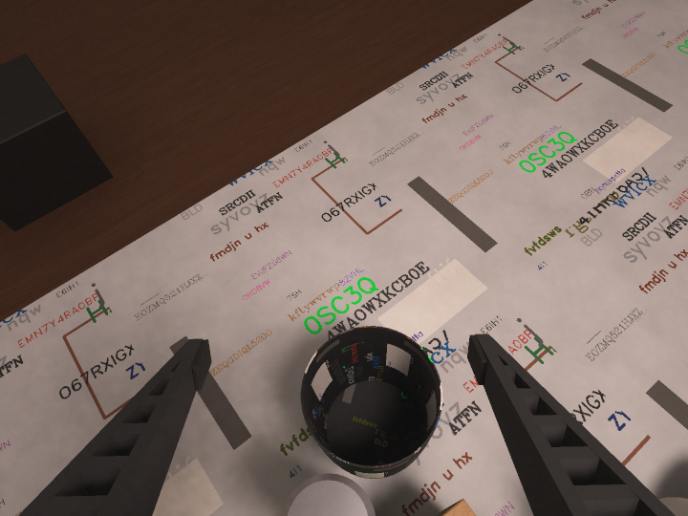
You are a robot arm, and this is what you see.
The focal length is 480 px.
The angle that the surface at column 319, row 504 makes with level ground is 0°.
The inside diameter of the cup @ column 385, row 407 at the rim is 9.0 centimeters.
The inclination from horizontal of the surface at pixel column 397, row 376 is 84°.
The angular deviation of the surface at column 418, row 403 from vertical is 7°.
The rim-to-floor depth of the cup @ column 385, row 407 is 10.6 centimeters.
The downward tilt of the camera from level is 59°.
